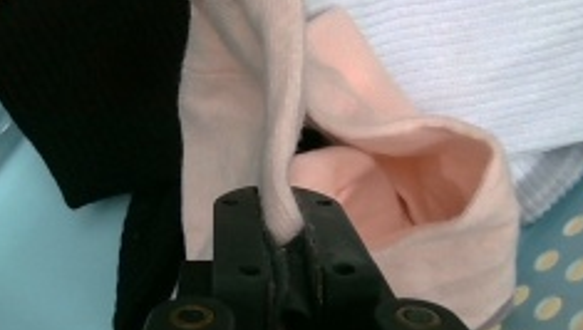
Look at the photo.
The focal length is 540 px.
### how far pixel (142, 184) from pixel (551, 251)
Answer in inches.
Best guess: 5.4 inches.

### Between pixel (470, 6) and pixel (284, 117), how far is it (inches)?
~3.8 inches

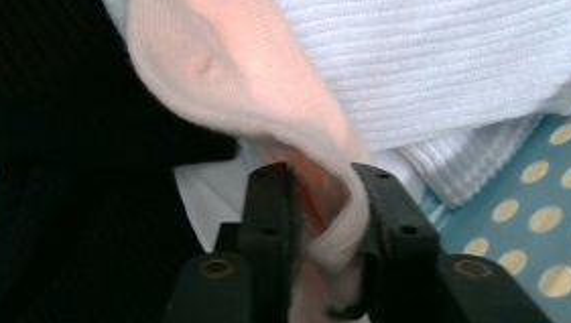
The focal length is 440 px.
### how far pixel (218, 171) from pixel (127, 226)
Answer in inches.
Best guess: 1.2 inches.

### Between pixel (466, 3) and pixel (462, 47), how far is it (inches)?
~0.4 inches

